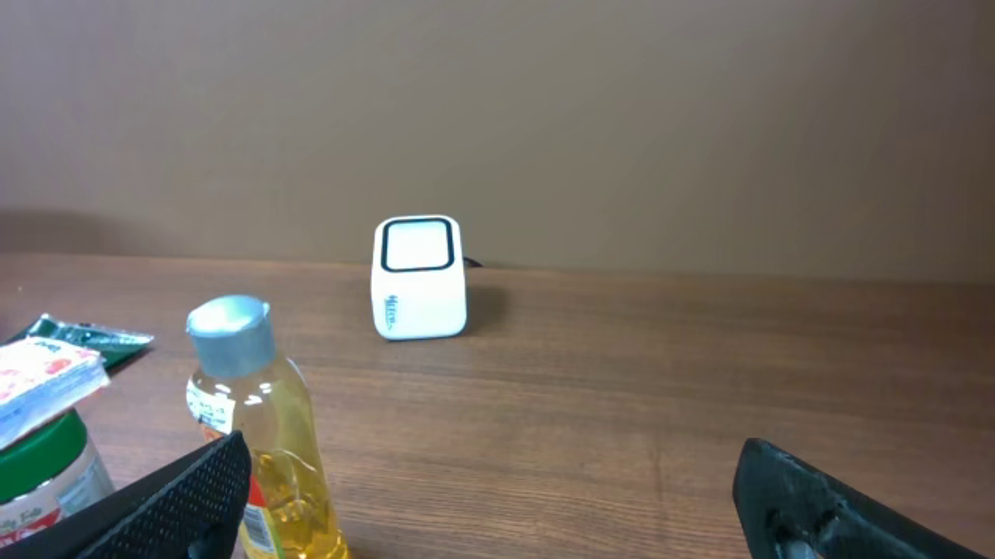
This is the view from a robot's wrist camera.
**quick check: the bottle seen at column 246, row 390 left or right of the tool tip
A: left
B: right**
A: left

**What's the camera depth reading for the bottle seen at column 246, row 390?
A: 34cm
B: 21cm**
B: 21cm

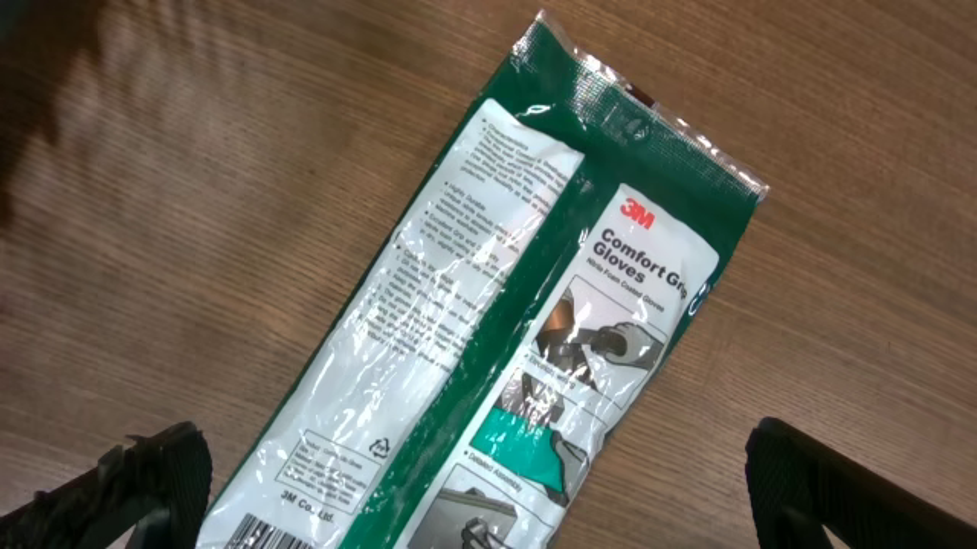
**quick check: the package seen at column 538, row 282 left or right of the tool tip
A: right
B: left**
A: right

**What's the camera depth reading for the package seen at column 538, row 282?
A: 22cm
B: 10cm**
A: 22cm

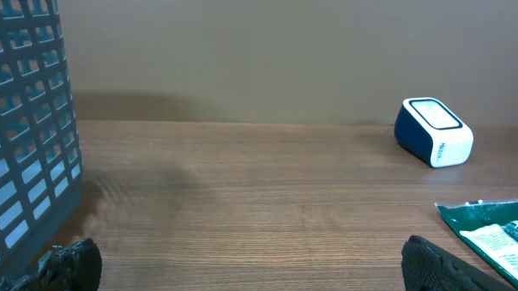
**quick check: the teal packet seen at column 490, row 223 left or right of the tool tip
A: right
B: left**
A: right

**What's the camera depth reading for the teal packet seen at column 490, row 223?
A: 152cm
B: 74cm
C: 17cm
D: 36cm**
D: 36cm

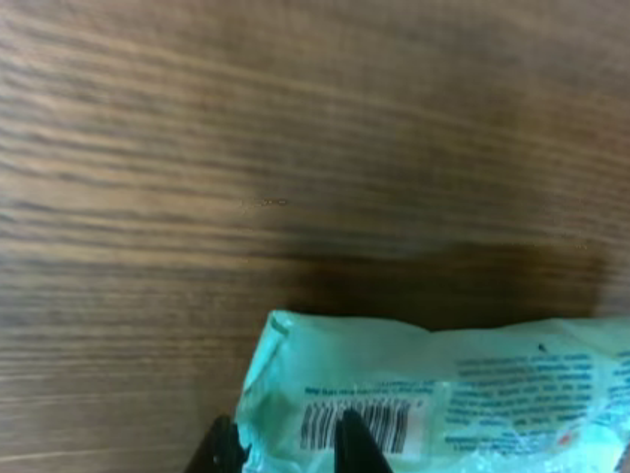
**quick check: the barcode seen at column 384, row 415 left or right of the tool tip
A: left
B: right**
B: right

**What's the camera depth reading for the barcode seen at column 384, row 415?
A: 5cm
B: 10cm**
B: 10cm

